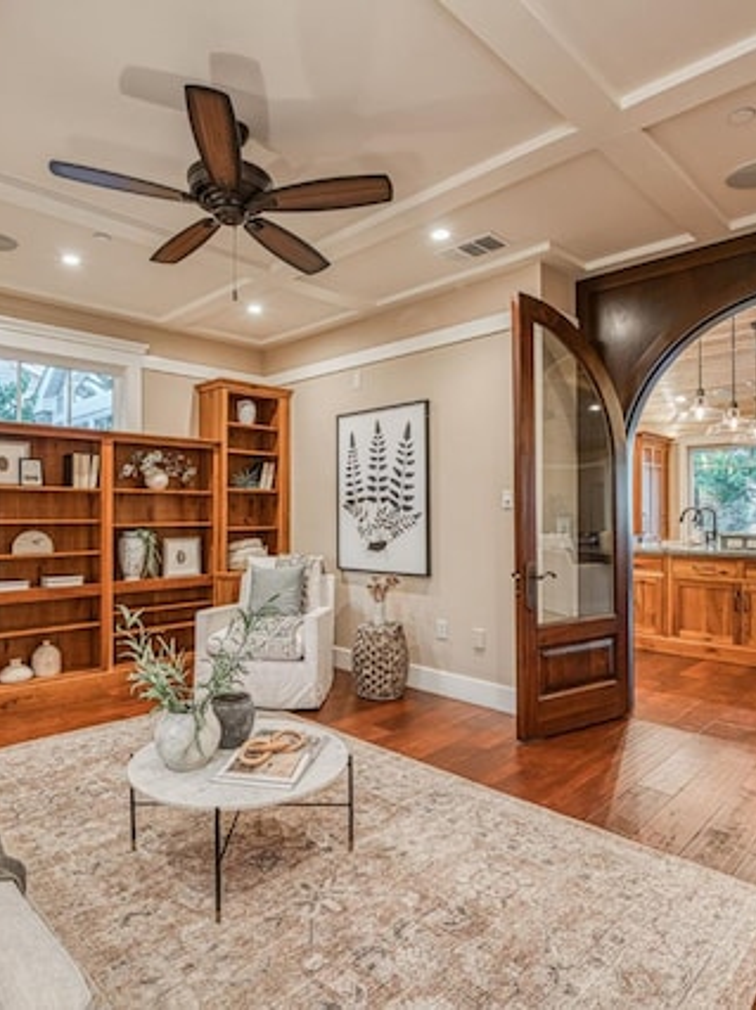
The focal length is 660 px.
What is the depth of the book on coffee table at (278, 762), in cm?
225.2
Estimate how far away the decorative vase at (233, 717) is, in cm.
241.0
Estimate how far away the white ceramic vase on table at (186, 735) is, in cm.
224.4
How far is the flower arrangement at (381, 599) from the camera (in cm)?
470.3
